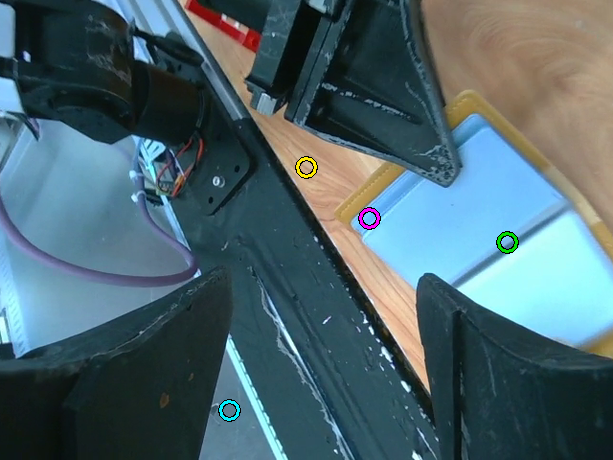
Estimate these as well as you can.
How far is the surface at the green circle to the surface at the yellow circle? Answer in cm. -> 16.6 centimeters
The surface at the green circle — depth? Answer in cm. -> 19.9 centimeters
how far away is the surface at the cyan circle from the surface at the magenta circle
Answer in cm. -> 21.9 centimeters
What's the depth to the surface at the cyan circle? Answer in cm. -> 34.8 centimeters
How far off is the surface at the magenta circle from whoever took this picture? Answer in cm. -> 23.3 centimeters
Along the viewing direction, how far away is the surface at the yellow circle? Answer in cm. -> 32.0 centimeters
